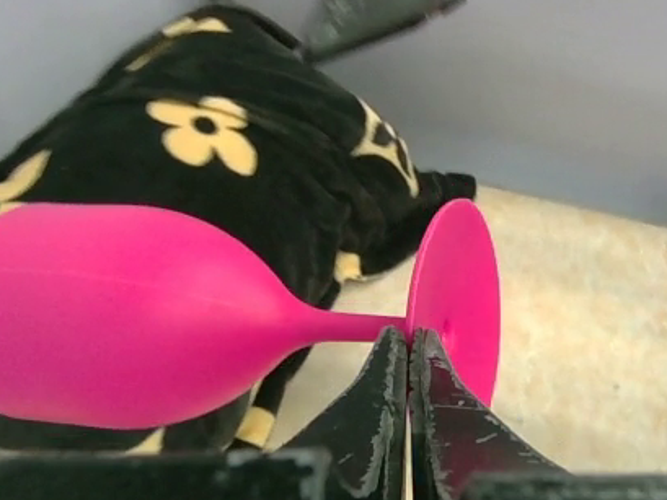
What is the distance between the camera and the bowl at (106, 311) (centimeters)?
Roughly 19.5 centimetres
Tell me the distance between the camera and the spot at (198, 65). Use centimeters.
Roughly 67.5 centimetres
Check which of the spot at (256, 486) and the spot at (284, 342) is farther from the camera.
The spot at (284, 342)
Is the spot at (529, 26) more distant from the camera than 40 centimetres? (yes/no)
Yes
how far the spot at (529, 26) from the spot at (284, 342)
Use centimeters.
Roughly 69.2 centimetres
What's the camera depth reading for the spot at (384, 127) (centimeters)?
Roughly 74.6 centimetres
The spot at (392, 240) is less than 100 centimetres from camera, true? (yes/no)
Yes
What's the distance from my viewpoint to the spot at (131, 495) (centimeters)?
Roughly 3.5 centimetres
